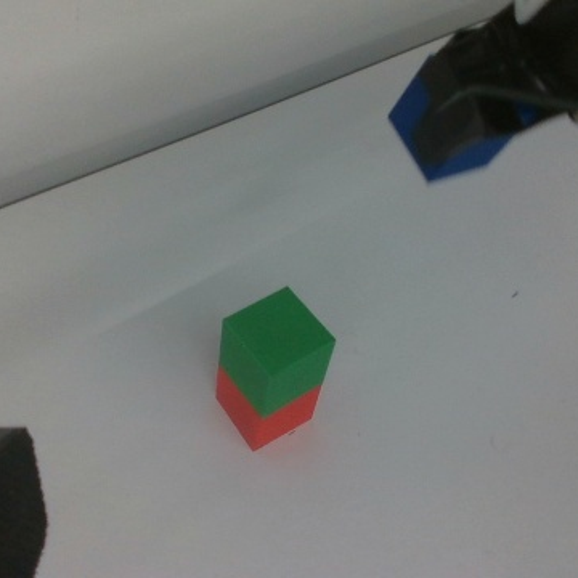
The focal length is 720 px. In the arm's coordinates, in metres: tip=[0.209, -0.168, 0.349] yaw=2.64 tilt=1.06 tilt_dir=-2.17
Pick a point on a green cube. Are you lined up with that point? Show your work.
Green cube: pixel (276, 339)
Going straight down, the gripper lands: below the image
Offset right in the image: about 0.025 m
Offset up in the image: about 0.193 m
Image right, in the arm's axes = (cos(yaw), sin(yaw)) = (cos(2.64), sin(2.64)) = (-0.877, 0.481)
Image up, in the arm's axes = (-sin(yaw), cos(yaw)) = (-0.481, -0.877)
Move = offset right * image right + offset up * image up = 0.025 * (-0.877, 0.481) + 0.193 * (-0.481, -0.877) = (-0.115, -0.157) m
Goal = tip + move = (0.209, -0.168) + (-0.115, -0.157) = (0.094, -0.325) m
Distance to move = sqrt((-0.115)^2 + (-0.157)^2) = 0.195 m
Lined up (within 0.02 m)? 0.195 >= 0.02, so no
